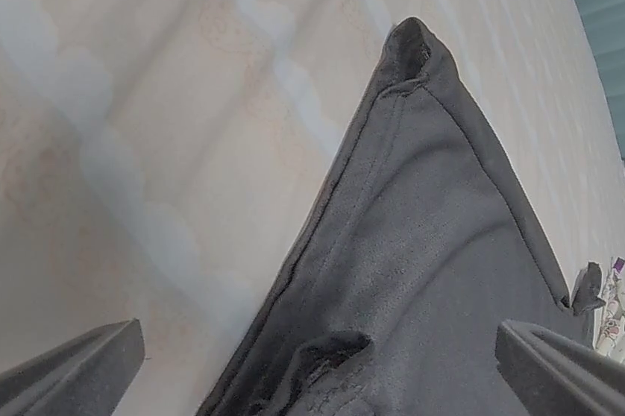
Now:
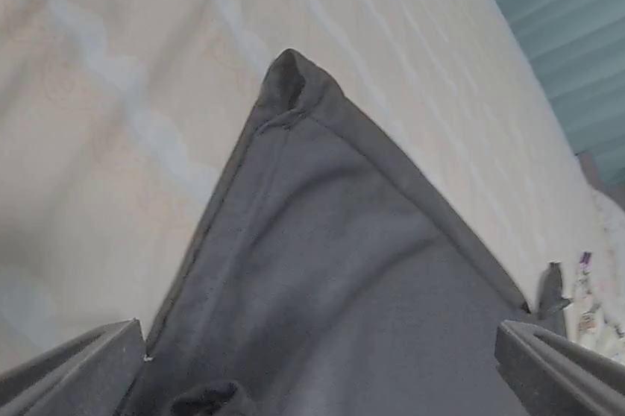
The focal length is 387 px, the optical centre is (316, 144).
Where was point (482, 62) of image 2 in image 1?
[556, 52]
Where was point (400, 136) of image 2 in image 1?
[487, 117]
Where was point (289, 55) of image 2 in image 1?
[413, 24]
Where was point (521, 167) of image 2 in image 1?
[578, 163]
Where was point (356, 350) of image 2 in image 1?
[438, 315]
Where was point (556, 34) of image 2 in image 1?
[623, 34]
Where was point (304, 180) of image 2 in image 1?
[416, 148]
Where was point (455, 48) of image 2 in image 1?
[535, 35]
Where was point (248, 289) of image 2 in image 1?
[364, 246]
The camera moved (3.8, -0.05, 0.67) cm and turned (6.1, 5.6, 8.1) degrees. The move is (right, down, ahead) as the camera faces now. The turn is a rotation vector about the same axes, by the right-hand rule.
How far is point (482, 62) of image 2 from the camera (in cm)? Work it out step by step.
Match in image 1: (556, 52)
Lens distortion: too large to triangulate
Estimated depth ≈ 59.3 cm
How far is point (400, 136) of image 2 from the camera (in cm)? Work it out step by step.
Match in image 1: (487, 117)
Lens distortion: too large to triangulate
Estimated depth ≈ 29.1 cm
